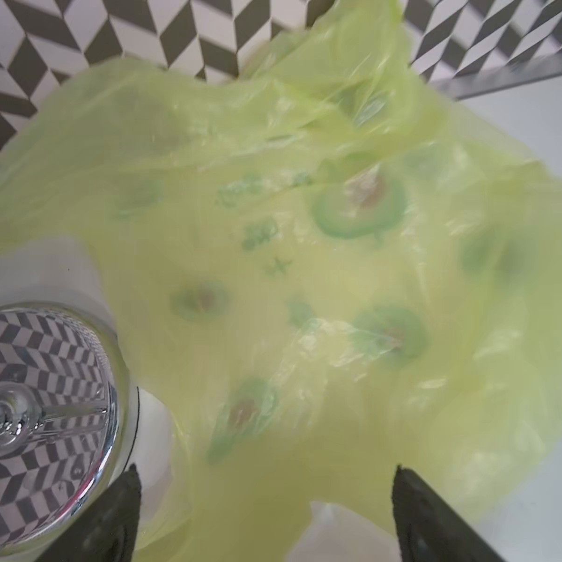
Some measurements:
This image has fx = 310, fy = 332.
* **the yellow-green plastic bag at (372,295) left or right of hand:** right
* **end effector to the yellow-green plastic bag axial:** 0.14 m
